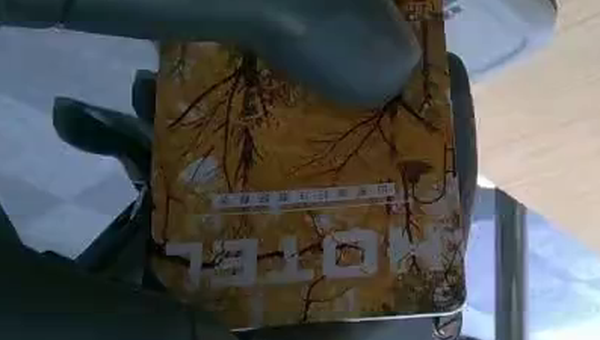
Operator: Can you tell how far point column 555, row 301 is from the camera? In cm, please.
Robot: 249.9cm
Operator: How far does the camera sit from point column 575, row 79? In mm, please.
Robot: 213mm
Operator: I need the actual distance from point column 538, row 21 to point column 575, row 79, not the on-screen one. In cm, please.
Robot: 6.5cm
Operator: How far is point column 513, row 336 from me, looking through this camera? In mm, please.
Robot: 1300mm
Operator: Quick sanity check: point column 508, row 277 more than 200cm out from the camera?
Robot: No
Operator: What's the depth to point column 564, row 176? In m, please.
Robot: 0.271m
